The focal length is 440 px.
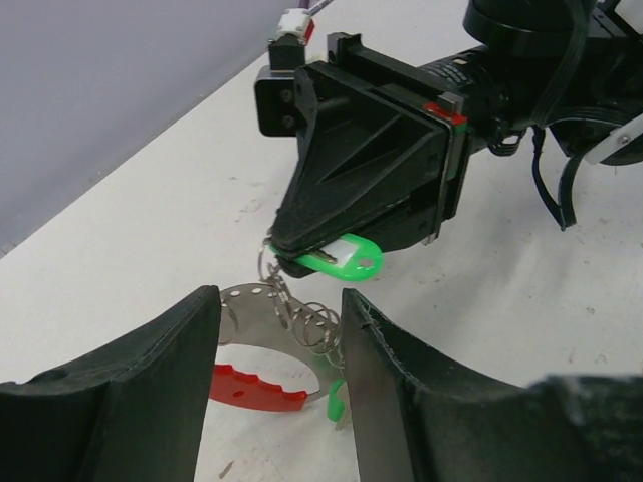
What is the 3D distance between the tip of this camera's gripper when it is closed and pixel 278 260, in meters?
0.021

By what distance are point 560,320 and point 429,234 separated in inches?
6.46

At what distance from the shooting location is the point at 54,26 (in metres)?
0.450

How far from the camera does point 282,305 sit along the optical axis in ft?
0.618

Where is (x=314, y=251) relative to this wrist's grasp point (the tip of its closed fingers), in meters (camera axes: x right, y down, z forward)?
(0.012, -0.015, 0.017)

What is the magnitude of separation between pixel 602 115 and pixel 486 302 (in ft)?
0.485

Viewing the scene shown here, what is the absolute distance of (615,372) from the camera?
287mm

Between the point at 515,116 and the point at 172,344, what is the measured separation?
22.4cm

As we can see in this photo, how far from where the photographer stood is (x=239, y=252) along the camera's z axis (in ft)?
1.320

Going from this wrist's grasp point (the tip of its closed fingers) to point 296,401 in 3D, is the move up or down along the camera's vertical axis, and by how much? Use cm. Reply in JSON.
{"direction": "down", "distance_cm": 8.5}

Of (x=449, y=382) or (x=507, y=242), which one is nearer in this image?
(x=449, y=382)

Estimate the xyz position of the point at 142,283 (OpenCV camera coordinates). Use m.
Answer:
(-0.167, 0.040, 0.393)

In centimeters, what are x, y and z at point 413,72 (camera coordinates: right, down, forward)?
(4.2, -7.8, 20.5)

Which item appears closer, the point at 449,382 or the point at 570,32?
the point at 449,382

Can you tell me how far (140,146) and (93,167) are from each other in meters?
0.067

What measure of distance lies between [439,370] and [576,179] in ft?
1.279

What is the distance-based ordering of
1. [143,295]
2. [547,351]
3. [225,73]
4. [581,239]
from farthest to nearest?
1. [225,73]
2. [143,295]
3. [581,239]
4. [547,351]

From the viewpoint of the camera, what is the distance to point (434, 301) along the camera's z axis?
1.113 feet

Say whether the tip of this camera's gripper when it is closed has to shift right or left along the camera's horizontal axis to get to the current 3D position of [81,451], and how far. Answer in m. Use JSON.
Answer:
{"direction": "left", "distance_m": 0.017}

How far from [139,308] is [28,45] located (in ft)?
1.017

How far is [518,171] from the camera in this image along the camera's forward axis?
16.49 inches

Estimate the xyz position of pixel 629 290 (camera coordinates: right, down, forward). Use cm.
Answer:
(22.0, 3.6, 32.3)

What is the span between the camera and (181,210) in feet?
1.490

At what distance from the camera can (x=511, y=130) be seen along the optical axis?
0.247 meters

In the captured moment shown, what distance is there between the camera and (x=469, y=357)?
0.305m

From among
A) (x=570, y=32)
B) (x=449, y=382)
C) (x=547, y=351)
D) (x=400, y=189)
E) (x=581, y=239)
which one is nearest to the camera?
(x=449, y=382)

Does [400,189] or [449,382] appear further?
[400,189]
